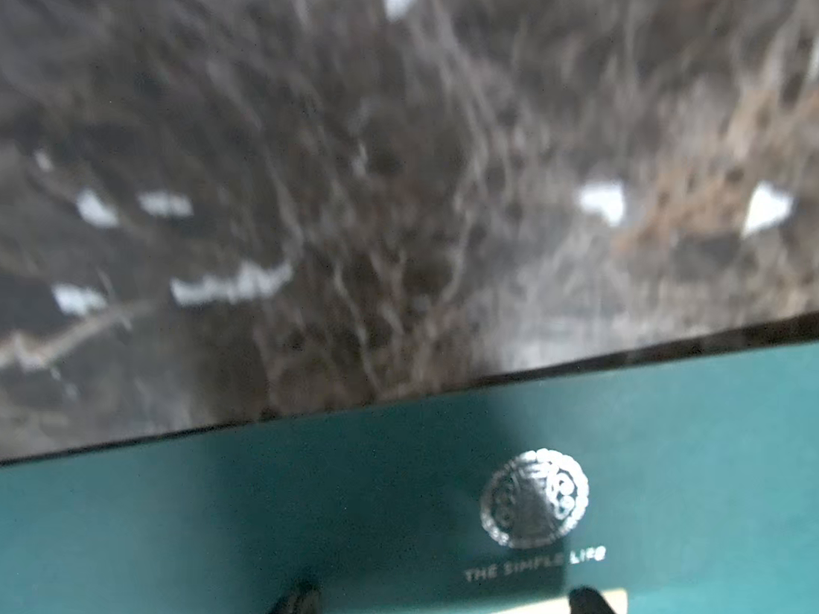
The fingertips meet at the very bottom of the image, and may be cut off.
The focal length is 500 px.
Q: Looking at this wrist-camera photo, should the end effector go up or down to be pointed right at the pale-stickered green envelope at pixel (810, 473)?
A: up
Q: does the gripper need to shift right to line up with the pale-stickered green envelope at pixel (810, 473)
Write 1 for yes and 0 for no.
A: 1
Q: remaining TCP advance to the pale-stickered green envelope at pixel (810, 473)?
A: 14 millimeters
